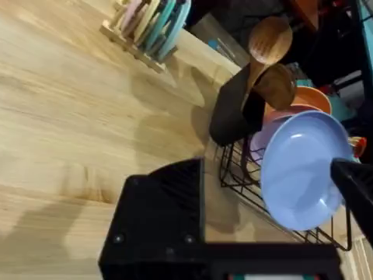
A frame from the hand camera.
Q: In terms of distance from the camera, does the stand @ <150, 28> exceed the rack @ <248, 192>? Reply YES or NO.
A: NO
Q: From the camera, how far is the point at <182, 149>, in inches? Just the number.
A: 21.1
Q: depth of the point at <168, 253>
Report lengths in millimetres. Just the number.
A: 117
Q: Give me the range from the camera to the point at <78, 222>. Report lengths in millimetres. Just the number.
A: 382
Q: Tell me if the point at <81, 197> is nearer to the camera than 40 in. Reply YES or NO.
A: YES
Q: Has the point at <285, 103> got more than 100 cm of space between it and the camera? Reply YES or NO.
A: NO
